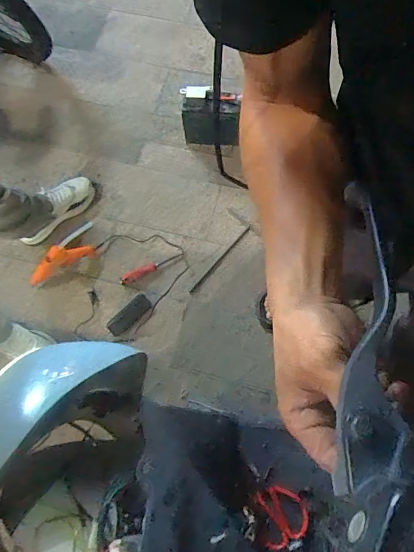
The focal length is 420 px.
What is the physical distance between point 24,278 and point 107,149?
474 mm

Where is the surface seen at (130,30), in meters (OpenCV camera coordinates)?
(-0.277, -0.894, 1.508)

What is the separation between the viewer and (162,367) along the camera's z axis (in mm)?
1145

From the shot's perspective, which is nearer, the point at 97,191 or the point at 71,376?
the point at 71,376

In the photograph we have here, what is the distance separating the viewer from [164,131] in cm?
135.8

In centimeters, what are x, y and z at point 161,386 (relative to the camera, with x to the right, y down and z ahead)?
(-12.3, 30.1, 112.9)

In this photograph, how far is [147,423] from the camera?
2.698 feet

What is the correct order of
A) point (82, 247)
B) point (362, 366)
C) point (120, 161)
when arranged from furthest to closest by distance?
point (120, 161)
point (82, 247)
point (362, 366)

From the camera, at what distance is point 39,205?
1.128 m

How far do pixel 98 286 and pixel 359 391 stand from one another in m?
1.038

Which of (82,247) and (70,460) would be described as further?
(82,247)

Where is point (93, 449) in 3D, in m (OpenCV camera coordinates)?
(-0.215, 0.330, 0.788)

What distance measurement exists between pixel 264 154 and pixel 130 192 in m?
0.986

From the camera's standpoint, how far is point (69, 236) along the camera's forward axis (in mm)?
1142

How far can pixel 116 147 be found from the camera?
132.1 centimetres

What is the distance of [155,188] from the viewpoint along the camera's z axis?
1307 mm

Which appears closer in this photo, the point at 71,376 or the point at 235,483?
the point at 71,376

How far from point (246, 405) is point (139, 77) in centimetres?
112.3

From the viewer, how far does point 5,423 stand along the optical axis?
632 mm

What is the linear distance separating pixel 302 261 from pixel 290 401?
10.5cm

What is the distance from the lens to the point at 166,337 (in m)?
1.169

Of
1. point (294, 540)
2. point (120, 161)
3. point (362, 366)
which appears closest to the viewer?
point (362, 366)

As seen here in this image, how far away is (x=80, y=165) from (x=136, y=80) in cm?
38.7
